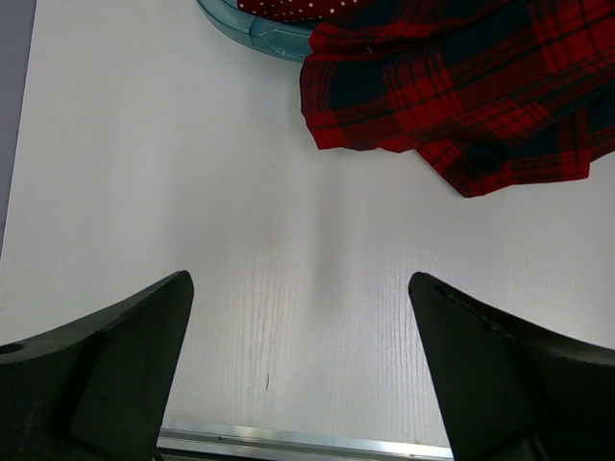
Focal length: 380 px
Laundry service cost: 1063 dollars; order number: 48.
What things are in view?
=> A white tabletop, a plaid cloth, a dotted red cloth, part of a teal container and two dark gripper fingers.
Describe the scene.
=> A gripper with two dark fingers is above a mostly bare white surface. At the top, a red and dark plaid cloth is spread beside and over the rim of a teal container, which also holds a red cloth with light dots. A metallic strip runs along the bottom edge of the surface.
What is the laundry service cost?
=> 1063 dollars
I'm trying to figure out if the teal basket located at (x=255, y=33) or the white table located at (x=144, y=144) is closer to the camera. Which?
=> the teal basket
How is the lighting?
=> The lighting is fairly dim and soft, with the white surface looking greyish.
